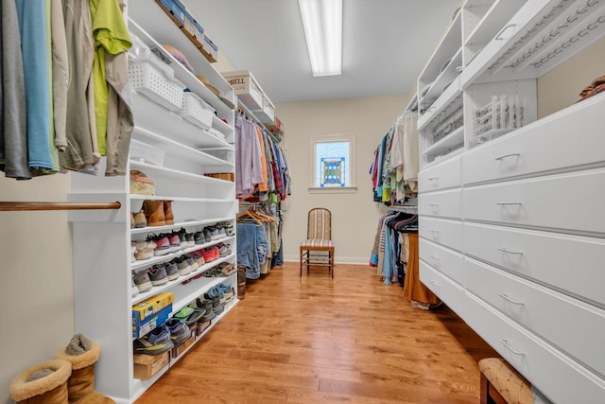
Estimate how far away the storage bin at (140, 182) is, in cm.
118.4
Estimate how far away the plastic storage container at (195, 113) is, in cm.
151.7
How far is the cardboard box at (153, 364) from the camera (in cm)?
109.1
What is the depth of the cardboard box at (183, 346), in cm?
133.0
